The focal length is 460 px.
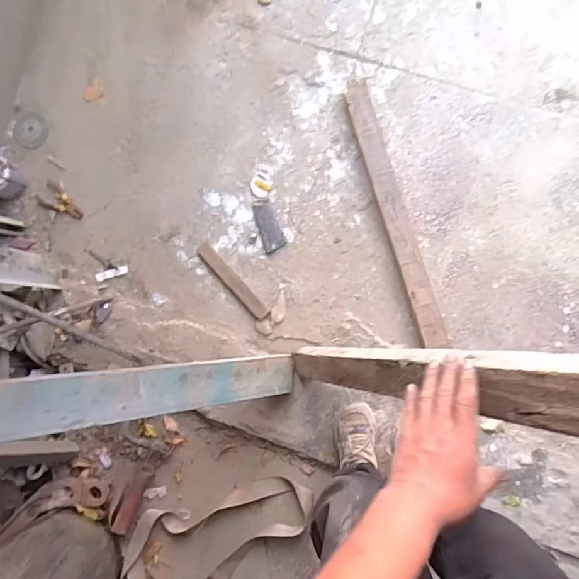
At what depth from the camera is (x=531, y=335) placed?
118.4 centimetres

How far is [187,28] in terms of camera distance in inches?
50.64

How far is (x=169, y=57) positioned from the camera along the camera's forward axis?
128.7 centimetres

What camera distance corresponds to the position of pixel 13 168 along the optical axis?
4.312ft

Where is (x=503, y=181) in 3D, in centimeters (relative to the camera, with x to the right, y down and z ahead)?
(56.3, -28.3, 119.6)

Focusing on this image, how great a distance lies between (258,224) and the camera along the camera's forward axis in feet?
4.096

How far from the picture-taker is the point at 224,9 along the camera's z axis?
1280 mm

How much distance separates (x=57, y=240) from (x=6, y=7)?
0.620m

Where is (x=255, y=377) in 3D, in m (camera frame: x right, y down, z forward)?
(-0.083, 0.216, 1.119)

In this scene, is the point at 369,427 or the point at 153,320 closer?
the point at 369,427

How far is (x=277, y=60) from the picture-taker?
126.5 cm

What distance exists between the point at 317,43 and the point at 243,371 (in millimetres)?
908

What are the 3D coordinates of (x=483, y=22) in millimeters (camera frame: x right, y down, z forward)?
(522, -717, 1226)

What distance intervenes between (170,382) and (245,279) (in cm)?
38.3

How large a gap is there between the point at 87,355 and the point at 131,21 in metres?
0.962

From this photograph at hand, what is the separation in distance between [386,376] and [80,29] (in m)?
1.281

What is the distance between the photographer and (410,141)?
121.9cm

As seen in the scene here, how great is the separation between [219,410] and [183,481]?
0.759 ft

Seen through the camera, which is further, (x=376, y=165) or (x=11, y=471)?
(x=11, y=471)

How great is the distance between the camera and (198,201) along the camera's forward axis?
4.171 feet
